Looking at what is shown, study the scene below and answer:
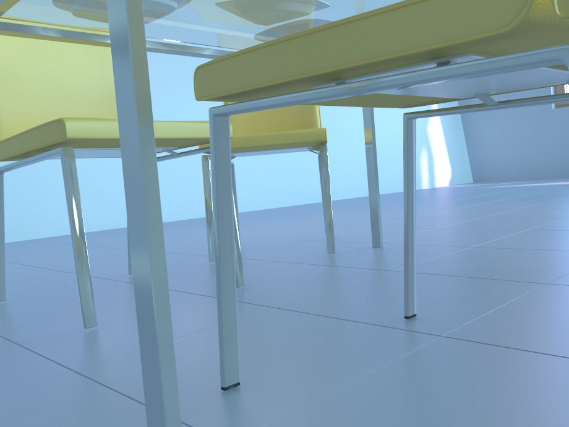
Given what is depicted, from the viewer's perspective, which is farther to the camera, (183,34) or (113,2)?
(183,34)

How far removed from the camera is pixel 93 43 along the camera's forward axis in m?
1.09

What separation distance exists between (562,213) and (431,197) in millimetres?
1813

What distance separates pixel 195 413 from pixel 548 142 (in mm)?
5861

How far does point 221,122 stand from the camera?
24.2 inches

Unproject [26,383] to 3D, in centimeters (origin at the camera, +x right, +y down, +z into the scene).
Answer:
(-34, 23, 74)

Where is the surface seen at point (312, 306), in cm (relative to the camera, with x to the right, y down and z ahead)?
(5, 17, 103)

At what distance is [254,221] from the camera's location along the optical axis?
3140mm

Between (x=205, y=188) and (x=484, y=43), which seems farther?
(x=205, y=188)

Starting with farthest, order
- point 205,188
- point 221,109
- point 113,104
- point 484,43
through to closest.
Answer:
point 205,188, point 113,104, point 221,109, point 484,43

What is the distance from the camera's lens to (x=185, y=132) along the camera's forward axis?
1134 millimetres

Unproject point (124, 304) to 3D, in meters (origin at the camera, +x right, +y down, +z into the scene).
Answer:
(-0.34, 0.19, 1.19)

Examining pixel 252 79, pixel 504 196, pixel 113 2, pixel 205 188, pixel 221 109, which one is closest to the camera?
pixel 113 2

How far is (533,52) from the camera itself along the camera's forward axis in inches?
13.8

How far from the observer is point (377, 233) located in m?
1.71

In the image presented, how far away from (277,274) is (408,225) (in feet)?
1.92

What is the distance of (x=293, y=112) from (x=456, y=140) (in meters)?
4.60

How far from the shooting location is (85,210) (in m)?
3.37

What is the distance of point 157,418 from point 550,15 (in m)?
0.43

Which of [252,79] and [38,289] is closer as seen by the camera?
[252,79]

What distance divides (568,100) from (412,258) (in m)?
0.33

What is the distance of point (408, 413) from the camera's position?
551 millimetres

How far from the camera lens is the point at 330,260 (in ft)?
5.04
